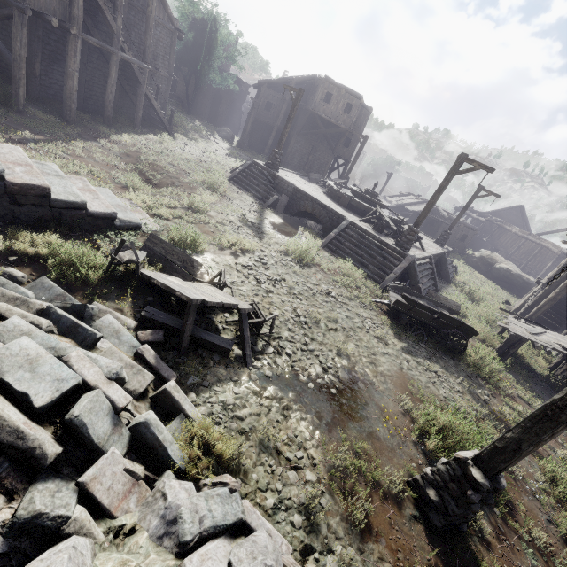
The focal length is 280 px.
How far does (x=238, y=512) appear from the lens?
11.3 feet

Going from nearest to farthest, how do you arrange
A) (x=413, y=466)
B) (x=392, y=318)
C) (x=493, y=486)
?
(x=493, y=486) → (x=413, y=466) → (x=392, y=318)

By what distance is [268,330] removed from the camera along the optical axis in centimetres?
691

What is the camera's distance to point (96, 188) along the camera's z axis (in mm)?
8984

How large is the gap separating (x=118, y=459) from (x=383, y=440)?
4.68 metres

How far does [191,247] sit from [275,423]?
5.74 meters

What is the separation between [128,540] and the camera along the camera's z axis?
277 centimetres

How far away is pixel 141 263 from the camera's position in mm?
6848

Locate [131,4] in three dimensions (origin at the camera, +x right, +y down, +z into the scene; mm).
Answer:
(-9153, -16785, 17078)

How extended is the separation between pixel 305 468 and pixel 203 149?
956 inches

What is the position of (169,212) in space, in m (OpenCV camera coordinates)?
(-4.13, -2.59, 10.29)

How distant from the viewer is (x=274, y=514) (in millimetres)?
3805

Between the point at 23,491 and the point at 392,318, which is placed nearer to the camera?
the point at 23,491

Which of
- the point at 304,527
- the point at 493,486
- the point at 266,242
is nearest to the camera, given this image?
the point at 304,527

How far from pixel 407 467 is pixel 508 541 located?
1925 mm

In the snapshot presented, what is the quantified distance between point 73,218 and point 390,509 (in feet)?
29.6

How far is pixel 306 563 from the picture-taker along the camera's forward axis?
3.51 metres

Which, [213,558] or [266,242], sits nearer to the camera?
[213,558]

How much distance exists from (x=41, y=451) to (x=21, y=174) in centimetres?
625

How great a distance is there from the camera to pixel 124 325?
5.21 meters

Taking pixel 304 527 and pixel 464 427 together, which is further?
pixel 464 427

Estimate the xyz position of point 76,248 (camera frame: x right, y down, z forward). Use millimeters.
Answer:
(-4384, -742, 6008)

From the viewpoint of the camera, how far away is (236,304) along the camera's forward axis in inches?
225
